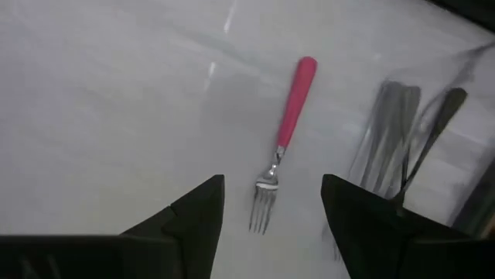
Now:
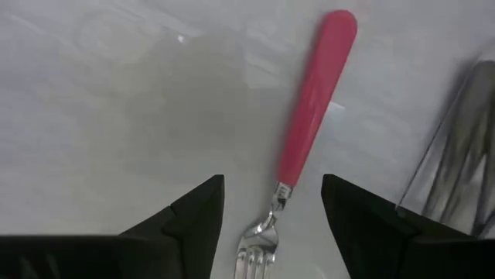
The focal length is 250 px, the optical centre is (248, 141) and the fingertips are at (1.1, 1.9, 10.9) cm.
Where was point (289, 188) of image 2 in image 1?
[284, 149]
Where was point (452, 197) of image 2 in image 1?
[381, 173]
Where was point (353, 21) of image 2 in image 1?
[315, 63]
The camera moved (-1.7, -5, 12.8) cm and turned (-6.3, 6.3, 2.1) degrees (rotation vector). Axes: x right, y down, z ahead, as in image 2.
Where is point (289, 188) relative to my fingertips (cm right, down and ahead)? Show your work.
In image 1: (284, 149)
Lens distortion: small
With the camera's turn undone = (284, 149) rotated by (6.3, -6.3, -2.1) degrees = (256, 121)
Parallax in y = 121 − 188 = -67 px
Pixels from centre = 121 − 141 = -20 px
Depth = (focal length × move down − pixels from centre × move ahead) / parallax = (250 × (-5) − (-20) × 12.8) / (-67) = (-1250 − (-256)) / (-67) = -994 / (-67) = 14.8 cm
Right of the camera = (x − centre x) × depth / focal length = (289 − 248) × 14.8 / 250 = 2.4 cm
Down from the camera = (y − centre y) × depth / focal length = (188 − 141) × 14.8 / 250 = 2.8 cm
Offset = (right, down, depth) − fingertips = (2.4, 2.8, 14.8) − (1.1, 1.9, 10.9) = (1.3, 0.9, 3.9) cm
Would the fingertips close on that exact spot? no
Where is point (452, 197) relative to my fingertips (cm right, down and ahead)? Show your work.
In image 1: (381, 173)
Lens distortion: small
With the camera's turn undone = (381, 173) rotated by (6.3, -6.3, -2.1) degrees = (347, 140)
Parallax in x = 347 − 452 = -105 px
Pixels from centre = 347 − 248 = 99 px
Depth = (focal length × move right − pixels from centre × move ahead) / parallax = (250 × (-1.7) − 99 × 12.8) / (-105) = (-425 − 1267.2) / (-105) = -1692.2 / (-105) = 16.1 cm
Right of the camera ≈ 13.3 cm
Down from the camera ≈ 3.7 cm
Offset = (right, down, depth) − fingertips = (13.3, 3.7, 16.1) − (1.1, 1.9, 10.9) = (12.2, 1.8, 5.2) cm
Would the fingertips close on that exact spot? no
